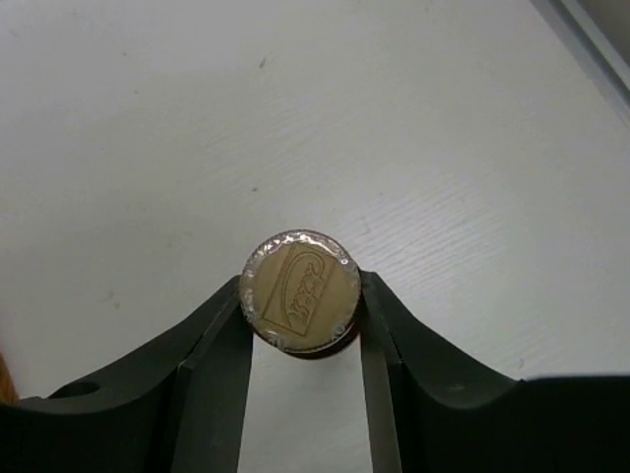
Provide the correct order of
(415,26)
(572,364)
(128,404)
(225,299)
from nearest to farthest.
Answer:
(128,404)
(225,299)
(572,364)
(415,26)

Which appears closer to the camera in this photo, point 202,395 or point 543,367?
point 202,395

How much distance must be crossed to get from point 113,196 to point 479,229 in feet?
0.75

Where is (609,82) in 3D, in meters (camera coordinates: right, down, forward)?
(0.199, -0.104, 0.348)

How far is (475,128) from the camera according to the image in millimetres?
338

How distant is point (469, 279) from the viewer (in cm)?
31.2

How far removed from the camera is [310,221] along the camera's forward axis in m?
0.33

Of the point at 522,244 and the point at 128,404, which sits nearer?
the point at 128,404

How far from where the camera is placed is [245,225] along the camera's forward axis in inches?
12.80

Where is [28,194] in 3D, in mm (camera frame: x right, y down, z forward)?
(-181, -27, 336)

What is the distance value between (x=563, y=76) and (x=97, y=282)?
0.33 m

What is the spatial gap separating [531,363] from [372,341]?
0.22 meters

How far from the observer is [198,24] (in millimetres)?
366

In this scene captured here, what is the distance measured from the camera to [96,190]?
0.34 meters

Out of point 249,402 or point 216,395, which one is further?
point 249,402

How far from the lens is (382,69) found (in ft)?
1.15

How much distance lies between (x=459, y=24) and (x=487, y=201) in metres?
0.13

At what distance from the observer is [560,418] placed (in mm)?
32

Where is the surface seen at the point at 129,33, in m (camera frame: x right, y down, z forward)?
(-0.130, -0.143, 0.366)

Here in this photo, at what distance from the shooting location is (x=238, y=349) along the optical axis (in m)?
0.12

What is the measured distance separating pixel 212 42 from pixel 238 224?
0.440ft

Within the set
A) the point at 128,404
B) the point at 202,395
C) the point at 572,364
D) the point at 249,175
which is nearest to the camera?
the point at 128,404

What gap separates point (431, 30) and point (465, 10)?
0.03 m
